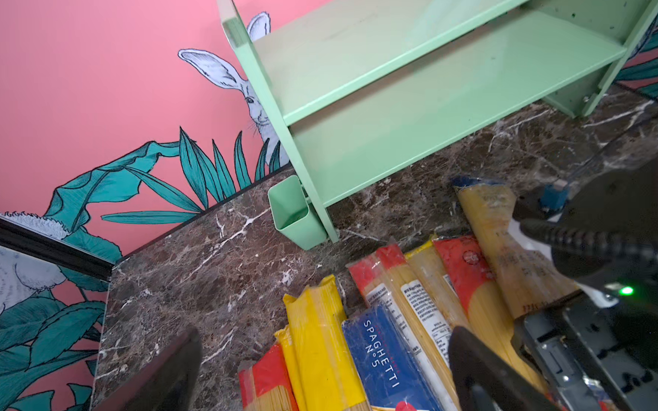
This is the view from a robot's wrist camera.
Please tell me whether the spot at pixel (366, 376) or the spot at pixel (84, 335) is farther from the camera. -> spot at pixel (84, 335)
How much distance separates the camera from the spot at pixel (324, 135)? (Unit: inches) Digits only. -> 17.3
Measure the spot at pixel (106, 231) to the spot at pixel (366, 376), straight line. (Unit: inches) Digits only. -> 24.8
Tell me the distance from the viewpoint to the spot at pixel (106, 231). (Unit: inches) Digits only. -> 22.2
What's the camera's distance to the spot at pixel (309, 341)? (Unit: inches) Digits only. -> 13.8
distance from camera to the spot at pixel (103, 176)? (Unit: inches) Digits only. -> 19.1
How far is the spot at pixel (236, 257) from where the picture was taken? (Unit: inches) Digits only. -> 20.3
